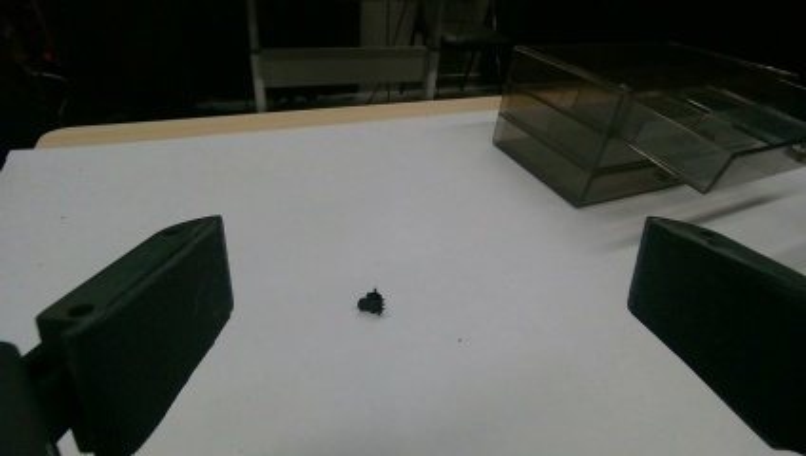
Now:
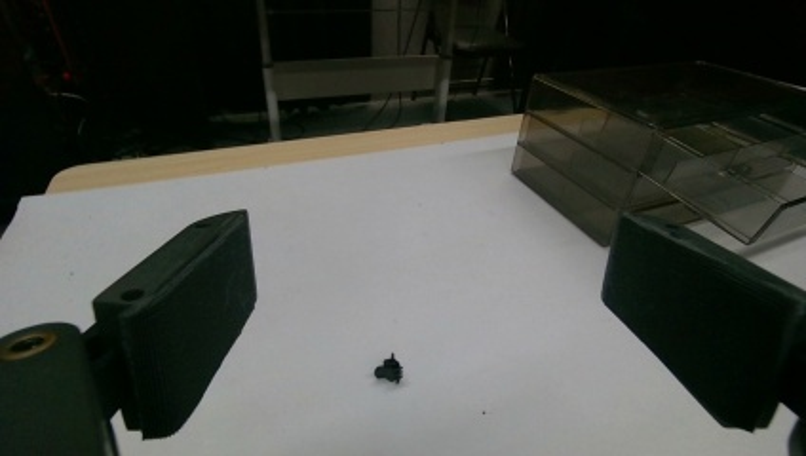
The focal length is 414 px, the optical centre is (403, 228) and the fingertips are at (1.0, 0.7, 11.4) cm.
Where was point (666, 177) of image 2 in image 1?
[634, 137]
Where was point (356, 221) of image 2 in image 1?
[342, 180]
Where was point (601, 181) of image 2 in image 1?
[575, 145]
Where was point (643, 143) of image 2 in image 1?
[613, 106]
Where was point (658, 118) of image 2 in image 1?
[627, 82]
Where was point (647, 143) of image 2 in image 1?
[616, 106]
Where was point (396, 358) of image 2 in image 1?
[378, 292]
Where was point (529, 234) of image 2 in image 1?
[508, 196]
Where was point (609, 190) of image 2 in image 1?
[583, 154]
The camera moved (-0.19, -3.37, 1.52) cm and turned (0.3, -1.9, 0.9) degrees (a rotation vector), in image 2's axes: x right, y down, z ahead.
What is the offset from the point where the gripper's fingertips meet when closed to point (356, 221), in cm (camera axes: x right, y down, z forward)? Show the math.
Match in image 1: (342, 180)
Lens distortion: small
With the camera's turn undone = (342, 180) rotated by (-0.3, 1.9, -0.9) degrees = (355, 183)
Shift in y = 183 − 221 = -38 px
Pixels from centre = 183 − 228 = -45 px
Depth = (focal length × move down − pixels from centre × move ahead) / shift = (414 × (-3.37) − (-45) × 1.52) / (-38) = (-1395.18 − (-68.4)) / (-38) = -1326.78 / (-38) = 34.9 cm
Right of the camera = (x − centre x) × depth / focal length = (356 − 403) × 34.9 / 414 = -4.0 cm
Down from the camera = (y − centre y) × depth / focal length = (221 − 228) × 34.9 / 414 = -0.6 cm
Offset = (right, down, depth) − fingertips = (-4.0, -0.6, 34.9) − (1.0, 0.7, 11.4) = (-5.0, -1.3, 23.5) cm
Between the fingers? no
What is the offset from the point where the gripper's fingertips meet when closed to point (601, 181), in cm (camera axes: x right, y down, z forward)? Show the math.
Match in image 1: (575, 145)
Lens distortion: small
With the camera's turn undone = (575, 145) rotated by (-0.3, 1.9, -0.9) degrees = (590, 143)
Shift in y = 143 − 181 = -38 px
Pixels from centre = 143 − 228 = -85 px
Depth = (focal length × move down − pixels from centre × move ahead) / shift = (414 × (-3.37) − (-85) × 1.52) / (-38) = (-1395.18 − (-129.2)) / (-38) = -1265.98 / (-38) = 33.3 cm
Right of the camera = (x − centre x) × depth / focal length = (601 − 403) × 33.3 / 414 = 15.9 cm
Down from the camera = (y − centre y) × depth / focal length = (181 − 228) × 33.3 / 414 = -3.8 cm
Offset = (right, down, depth) − fingertips = (15.9, -3.8, 33.3) − (1.0, 0.7, 11.4) = (14.9, -4.5, 21.9) cm
Between the fingers? no
